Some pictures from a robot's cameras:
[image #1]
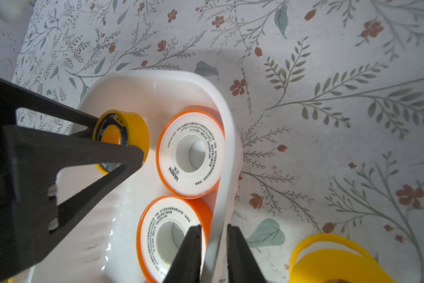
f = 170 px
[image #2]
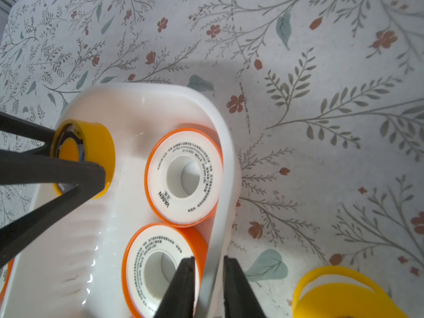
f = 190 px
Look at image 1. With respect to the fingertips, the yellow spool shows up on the left side of the frame.
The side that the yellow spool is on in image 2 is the right.
